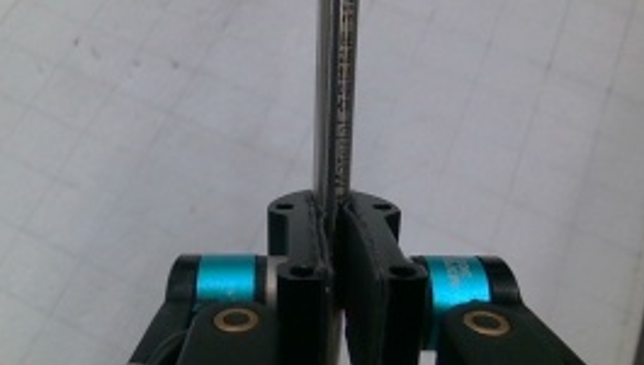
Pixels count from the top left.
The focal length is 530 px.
Compare the depth of the spot at (545, 27) and the spot at (266, 363); which is closer to the camera? Use a full sentence.
Answer: In the comparison between the spot at (545, 27) and the spot at (266, 363), the closer to the camera is the spot at (266, 363).
Distance, the spot at (477, 83) to the spot at (557, 261)? Use a full sentence.
Answer: The estimated distance from the spot at (557, 261) to the spot at (477, 83) is 2.7 in.
i need the depth for the spot at (477, 83)
Use a full sentence.
Answer: The camera is separated from the spot at (477, 83) by 8.0 in.
Give me the range from the camera to the spot at (557, 261). Use a full sentence.
Answer: Measured from the camera, the spot at (557, 261) is 7.0 in away.
What depth would a depth sensor at the camera report for the spot at (127, 103)? Use a full sentence.
Answer: The camera is separated from the spot at (127, 103) by 7.3 in.
